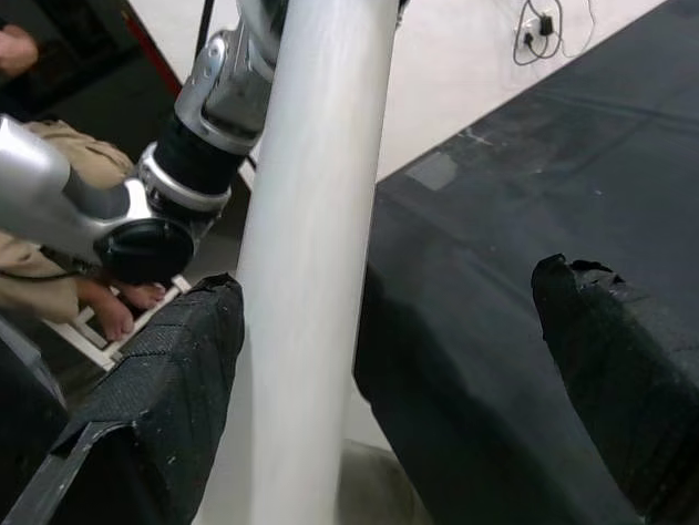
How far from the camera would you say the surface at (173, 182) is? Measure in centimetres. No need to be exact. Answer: 30 centimetres
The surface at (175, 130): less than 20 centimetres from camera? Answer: no
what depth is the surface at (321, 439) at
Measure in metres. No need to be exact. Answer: 0.12 metres
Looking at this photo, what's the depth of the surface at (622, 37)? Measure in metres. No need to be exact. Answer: 0.51 metres
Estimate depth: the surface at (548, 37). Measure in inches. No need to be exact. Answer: 38 inches
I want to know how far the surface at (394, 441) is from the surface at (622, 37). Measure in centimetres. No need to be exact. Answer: 52 centimetres
